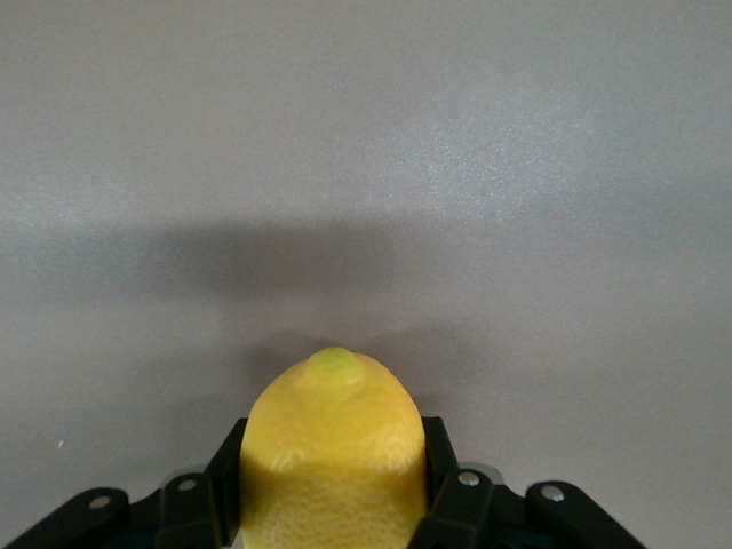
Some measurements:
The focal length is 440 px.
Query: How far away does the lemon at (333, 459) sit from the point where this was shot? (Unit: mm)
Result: 117 mm.
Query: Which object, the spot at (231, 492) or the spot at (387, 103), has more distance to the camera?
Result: The spot at (387, 103).
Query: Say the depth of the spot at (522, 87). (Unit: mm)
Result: 167 mm.
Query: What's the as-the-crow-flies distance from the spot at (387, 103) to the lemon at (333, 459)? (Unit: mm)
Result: 127 mm.
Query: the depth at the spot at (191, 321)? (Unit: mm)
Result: 181 mm.
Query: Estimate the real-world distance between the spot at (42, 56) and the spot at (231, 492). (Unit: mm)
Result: 173 mm.
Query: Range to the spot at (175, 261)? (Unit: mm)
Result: 178 mm.
